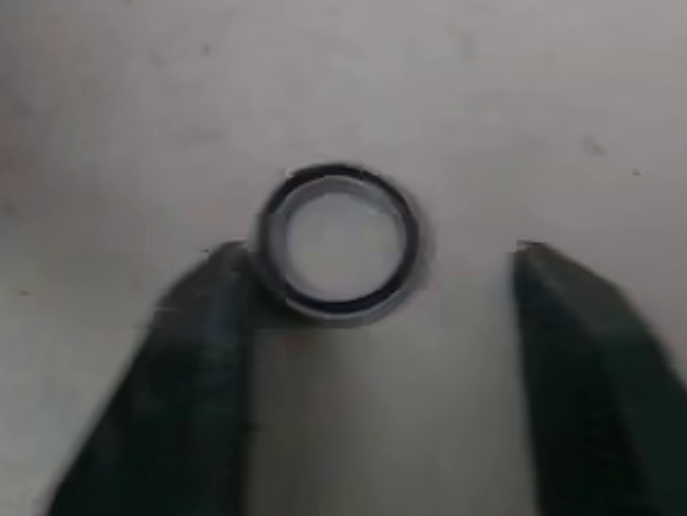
Given the spot at [580, 406] and the spot at [289, 142], the farther one from the lens is the spot at [289, 142].
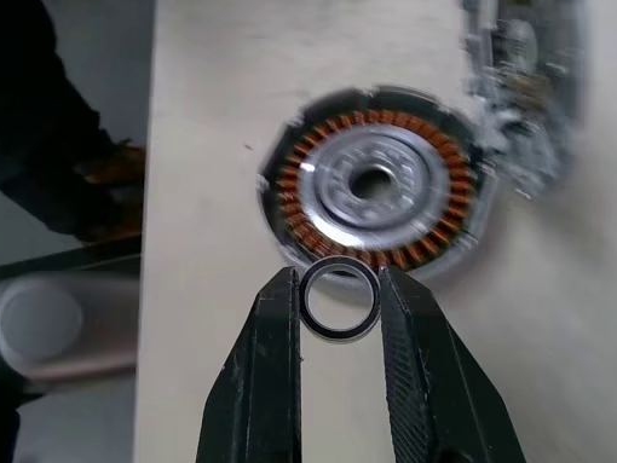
Given the spot at [163, 177] and the spot at [503, 306], the farther one from the lens is the spot at [163, 177].
